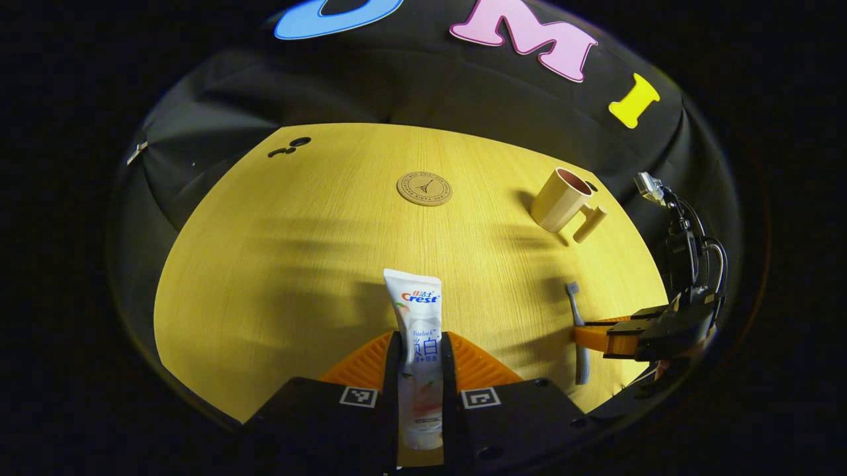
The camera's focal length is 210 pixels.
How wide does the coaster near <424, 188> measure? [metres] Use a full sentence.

The coaster near <424, 188> is roughly 0.09m across.

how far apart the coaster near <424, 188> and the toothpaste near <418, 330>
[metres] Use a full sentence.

Measured in 3D, the distance from the coaster near <424, 188> to the toothpaste near <418, 330> is 0.27m.

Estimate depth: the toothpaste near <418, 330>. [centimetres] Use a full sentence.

The toothpaste near <418, 330> appears at a camera distance of 12cm.

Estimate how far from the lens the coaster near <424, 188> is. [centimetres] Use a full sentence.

The distance between the lens and the coaster near <424, 188> is 34cm.

